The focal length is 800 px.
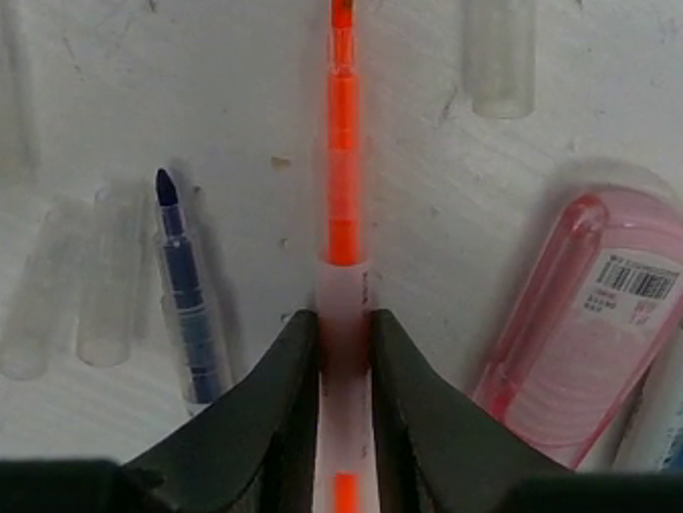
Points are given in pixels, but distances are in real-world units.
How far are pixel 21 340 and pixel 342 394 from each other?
0.062 meters

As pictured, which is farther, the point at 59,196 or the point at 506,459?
the point at 59,196

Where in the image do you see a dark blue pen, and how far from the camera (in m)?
[184,275], 0.142 m

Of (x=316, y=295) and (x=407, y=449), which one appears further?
(x=316, y=295)

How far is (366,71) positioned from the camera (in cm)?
12.8

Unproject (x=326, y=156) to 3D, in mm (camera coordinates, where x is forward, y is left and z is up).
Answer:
(135, 3, 17)

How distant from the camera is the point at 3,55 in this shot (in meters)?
0.125

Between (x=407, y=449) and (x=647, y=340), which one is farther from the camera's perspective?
(x=647, y=340)

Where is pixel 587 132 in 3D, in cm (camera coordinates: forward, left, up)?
(13.4, -4.2, 2.1)

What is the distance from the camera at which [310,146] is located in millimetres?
134

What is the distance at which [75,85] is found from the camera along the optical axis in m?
0.128

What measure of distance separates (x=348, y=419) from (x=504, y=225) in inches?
1.86

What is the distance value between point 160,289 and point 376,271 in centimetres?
4.0

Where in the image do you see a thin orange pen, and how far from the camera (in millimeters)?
(340,144), 131 millimeters

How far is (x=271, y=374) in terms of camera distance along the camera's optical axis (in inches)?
4.34

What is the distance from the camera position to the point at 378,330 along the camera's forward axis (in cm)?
13.3

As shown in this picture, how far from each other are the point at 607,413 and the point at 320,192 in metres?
0.069

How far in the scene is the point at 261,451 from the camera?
0.278 feet

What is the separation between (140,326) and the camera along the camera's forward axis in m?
0.152
